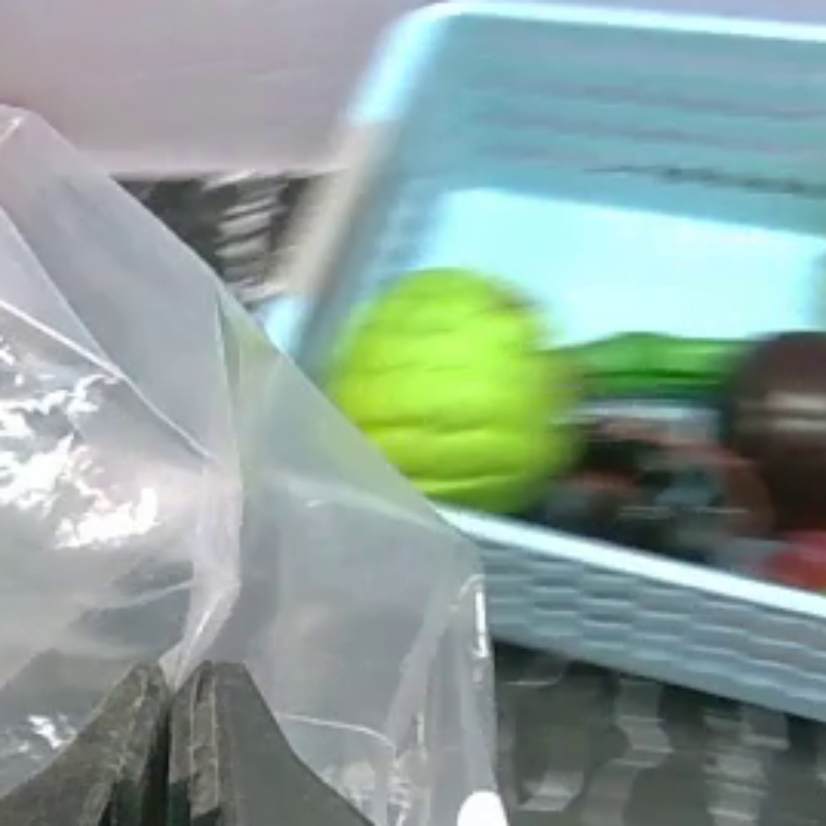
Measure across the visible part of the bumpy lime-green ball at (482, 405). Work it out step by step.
Physical size ≈ 6.8 cm
Edge pixels: (377, 300), (551, 474)
Apparent size = √((551 - 377)² + (474 - 300)²) = 246 px
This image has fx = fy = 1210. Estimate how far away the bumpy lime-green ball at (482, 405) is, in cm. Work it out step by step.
Distance from the camera = focal length × physical size / apparent size = 1210 × 6.8 / 246 = 33.4 cm
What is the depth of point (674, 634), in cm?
33.7
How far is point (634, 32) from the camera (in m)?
0.40
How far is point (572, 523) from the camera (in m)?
0.35
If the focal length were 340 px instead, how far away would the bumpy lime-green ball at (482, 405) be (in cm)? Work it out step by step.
Distance from the camera = focal length × physical size / apparent size = 340 × 6.8 / 246 = 9.4 cm
